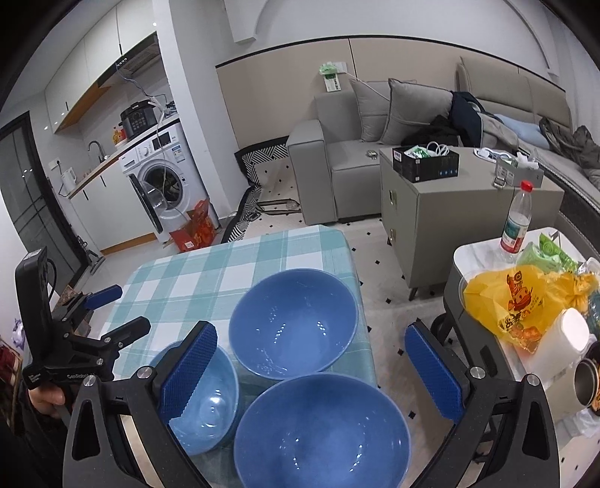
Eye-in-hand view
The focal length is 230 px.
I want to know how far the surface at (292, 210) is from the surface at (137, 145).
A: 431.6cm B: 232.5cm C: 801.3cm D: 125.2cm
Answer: D
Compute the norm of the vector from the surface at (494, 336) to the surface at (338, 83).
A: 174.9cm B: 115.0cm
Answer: A
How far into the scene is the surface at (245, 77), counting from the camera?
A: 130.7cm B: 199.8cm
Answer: A
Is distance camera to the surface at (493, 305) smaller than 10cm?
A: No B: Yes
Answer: A
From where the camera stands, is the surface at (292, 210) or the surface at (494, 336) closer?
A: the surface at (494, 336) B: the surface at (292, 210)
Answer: A
